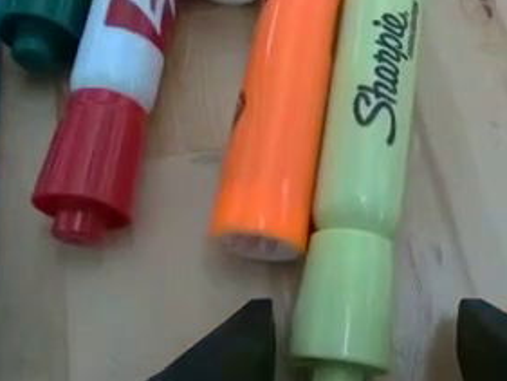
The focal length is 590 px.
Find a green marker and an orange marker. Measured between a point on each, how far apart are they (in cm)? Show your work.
Green marker: pixel (341, 315), depth ~ 10.0 cm
Orange marker: pixel (262, 213), depth ~ 10.3 cm
Offset across the image ~ 2.2 cm
Depth offset = 10.3 - 10.0 = 0.3 cm
Distance = sqrt(offset across the image**2 + depth offset**2) = sqrt(2.2**2 + 0.3**2) = 2.2 cm
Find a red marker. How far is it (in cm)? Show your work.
Pixel: (85, 185)
Opposite edges: (78, 54), (161, 72)
Size in the image = sqrt((161 - 78)**2 + (72 - 54)**2) = 85 px
True size ~ 1.6 cm
Depth = focal length * true size / size in the image = 590 * 1.6 / 85 = 11.1 cm
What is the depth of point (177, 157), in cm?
12.5
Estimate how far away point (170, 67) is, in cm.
13.3
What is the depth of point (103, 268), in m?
0.116
